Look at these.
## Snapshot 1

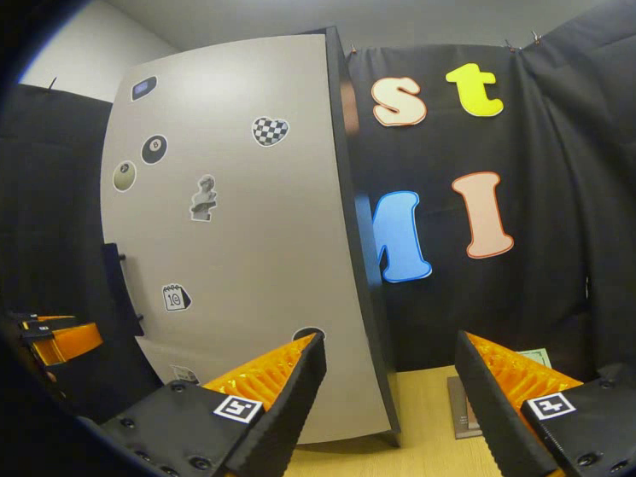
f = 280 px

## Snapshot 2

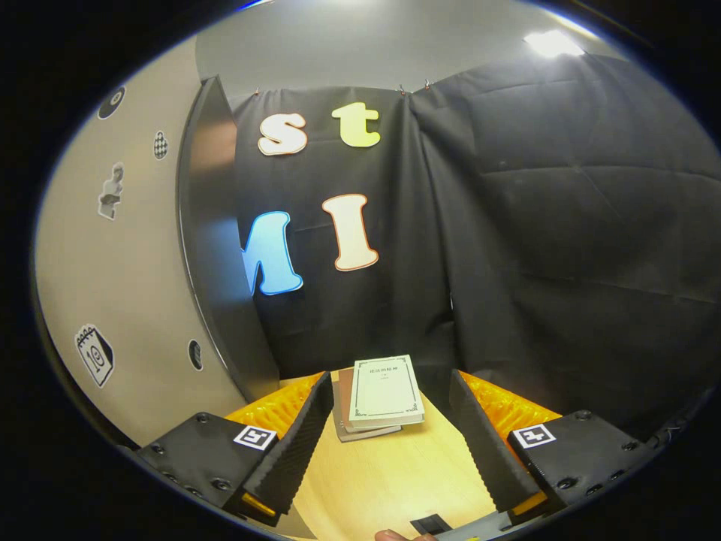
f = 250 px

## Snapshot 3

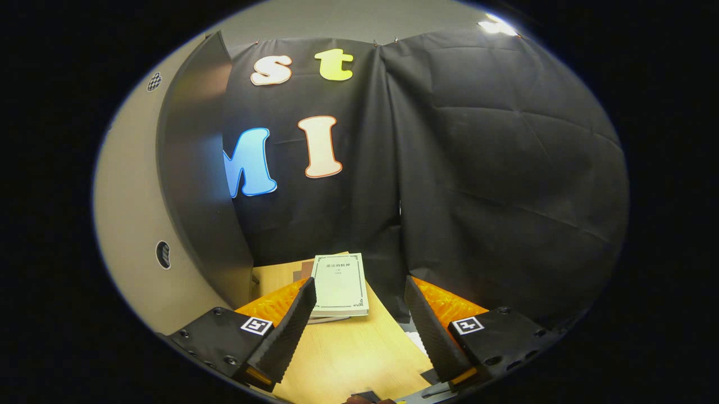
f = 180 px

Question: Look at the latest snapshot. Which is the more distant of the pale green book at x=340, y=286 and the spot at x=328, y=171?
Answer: spot at x=328, y=171

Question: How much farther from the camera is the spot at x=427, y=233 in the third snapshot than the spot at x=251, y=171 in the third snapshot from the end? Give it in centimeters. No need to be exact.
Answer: 36

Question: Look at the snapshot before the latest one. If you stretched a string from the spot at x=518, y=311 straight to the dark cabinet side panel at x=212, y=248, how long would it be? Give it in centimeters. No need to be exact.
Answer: 82

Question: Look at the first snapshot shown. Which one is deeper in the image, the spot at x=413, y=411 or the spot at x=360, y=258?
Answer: spot at x=413, y=411

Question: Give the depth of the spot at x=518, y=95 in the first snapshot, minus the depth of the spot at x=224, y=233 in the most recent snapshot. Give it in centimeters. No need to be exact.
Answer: 33

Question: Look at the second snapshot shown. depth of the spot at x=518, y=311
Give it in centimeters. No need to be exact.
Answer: 61

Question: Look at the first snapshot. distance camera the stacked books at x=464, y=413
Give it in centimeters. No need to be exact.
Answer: 45

